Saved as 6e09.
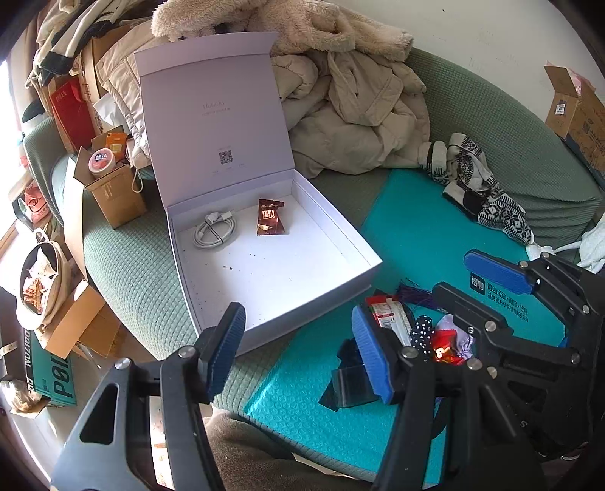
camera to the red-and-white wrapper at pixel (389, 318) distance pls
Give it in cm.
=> 32.3 centimeters.
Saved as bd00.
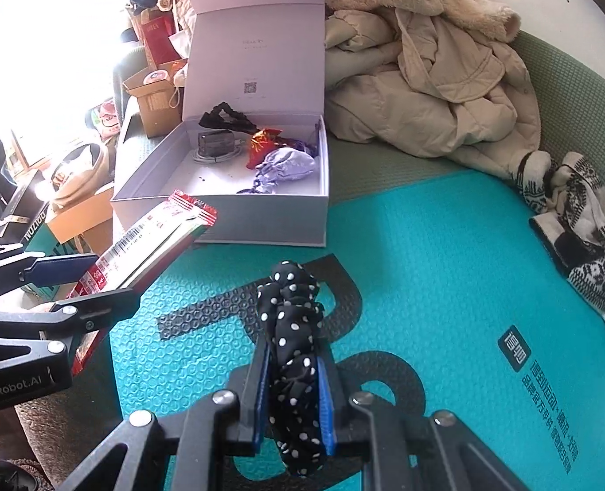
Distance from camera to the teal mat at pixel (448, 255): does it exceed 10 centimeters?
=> Yes.
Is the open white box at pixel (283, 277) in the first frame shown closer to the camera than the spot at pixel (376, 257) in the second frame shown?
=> No.
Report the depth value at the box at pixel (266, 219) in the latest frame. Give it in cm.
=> 24.9 centimeters.
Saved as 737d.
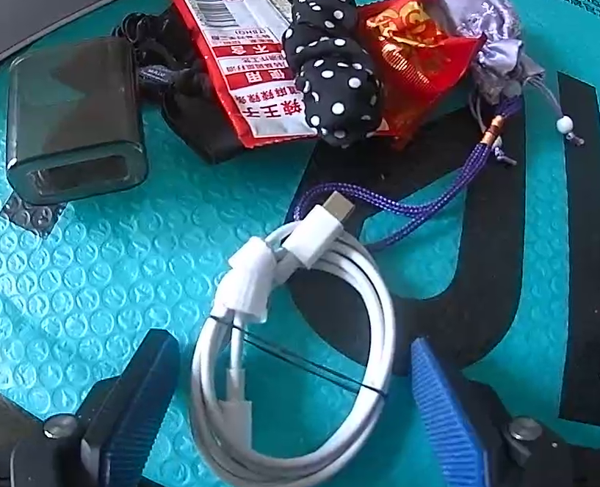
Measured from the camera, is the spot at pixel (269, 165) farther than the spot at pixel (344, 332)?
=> Yes.
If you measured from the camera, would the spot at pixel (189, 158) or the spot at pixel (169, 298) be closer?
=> The spot at pixel (169, 298).
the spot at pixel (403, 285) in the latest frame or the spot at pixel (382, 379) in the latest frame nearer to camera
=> The spot at pixel (382, 379) in the latest frame.
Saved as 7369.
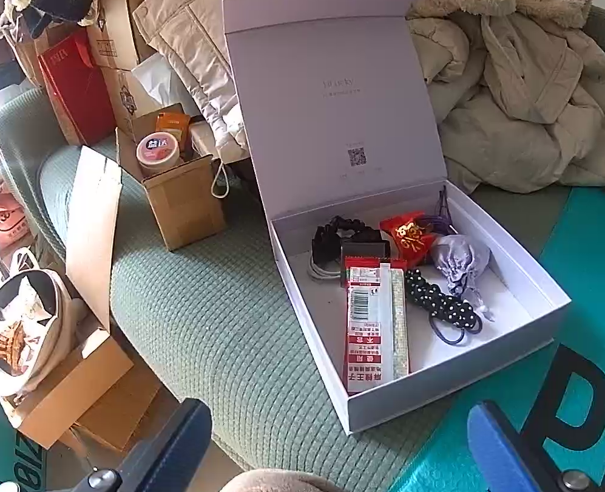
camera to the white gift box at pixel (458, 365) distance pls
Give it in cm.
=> 30.3 centimeters.
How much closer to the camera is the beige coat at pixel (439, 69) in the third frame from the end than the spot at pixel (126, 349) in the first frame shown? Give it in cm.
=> 28.8 centimeters.
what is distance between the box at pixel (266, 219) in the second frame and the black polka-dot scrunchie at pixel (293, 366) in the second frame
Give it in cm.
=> 16.8 centimeters.
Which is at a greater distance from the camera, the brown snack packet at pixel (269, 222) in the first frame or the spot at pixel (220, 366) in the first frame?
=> The brown snack packet at pixel (269, 222) in the first frame.
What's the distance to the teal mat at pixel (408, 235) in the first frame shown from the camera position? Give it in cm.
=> 46.0 centimeters.
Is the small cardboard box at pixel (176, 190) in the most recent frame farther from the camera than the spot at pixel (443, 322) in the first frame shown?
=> Yes.
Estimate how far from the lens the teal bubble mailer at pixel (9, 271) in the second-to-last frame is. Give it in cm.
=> 15.1 centimeters.
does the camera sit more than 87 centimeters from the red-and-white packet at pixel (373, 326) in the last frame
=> No.
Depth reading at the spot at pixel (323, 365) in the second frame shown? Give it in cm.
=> 9.4 centimeters.
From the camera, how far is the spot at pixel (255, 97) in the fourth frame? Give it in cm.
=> 45.7 centimeters.
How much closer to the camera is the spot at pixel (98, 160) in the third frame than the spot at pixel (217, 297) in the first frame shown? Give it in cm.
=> 18.5 centimeters.
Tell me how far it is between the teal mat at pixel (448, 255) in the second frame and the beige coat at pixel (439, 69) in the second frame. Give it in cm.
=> 35.0 centimeters.
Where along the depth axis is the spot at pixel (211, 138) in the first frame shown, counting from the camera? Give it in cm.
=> 36.7 centimeters.
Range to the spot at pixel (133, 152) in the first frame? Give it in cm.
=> 32.6 centimeters.
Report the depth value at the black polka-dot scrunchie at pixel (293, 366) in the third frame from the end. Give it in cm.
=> 10.0 centimeters.
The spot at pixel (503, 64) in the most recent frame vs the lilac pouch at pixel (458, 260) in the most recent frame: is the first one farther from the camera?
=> Yes.
